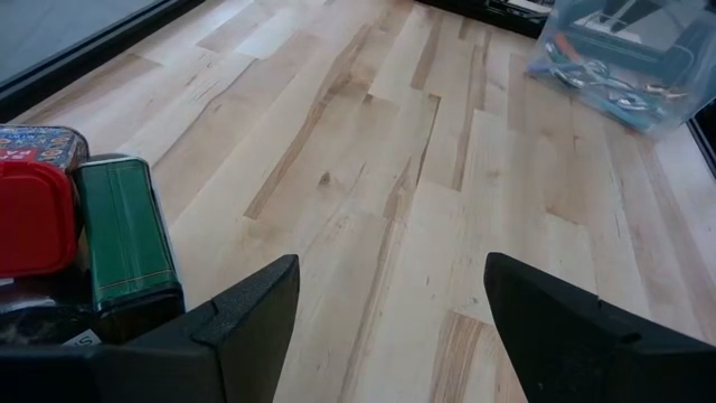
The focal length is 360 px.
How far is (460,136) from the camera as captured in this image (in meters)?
0.421

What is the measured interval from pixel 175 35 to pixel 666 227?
0.606 meters

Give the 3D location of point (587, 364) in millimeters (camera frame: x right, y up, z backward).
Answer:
(41, -29, -65)

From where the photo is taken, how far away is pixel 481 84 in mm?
510

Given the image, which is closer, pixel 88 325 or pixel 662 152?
pixel 88 325

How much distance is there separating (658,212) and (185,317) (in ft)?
1.583

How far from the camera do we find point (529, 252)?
0.323m

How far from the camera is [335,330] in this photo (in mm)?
250

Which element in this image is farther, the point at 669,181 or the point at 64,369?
the point at 669,181

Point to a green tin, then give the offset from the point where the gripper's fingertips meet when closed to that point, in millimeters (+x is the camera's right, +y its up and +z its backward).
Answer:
(123, 228), offset (-110, 9, -42)

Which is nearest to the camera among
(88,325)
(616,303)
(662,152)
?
(88,325)

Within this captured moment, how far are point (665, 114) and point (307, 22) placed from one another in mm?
524

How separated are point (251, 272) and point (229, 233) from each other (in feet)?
0.126

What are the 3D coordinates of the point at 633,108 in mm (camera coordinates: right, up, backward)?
(388, 138, -511)

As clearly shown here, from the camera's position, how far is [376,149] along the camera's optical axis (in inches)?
14.92

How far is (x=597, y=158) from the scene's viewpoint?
440mm

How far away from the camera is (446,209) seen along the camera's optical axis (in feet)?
1.116

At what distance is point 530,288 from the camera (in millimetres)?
82
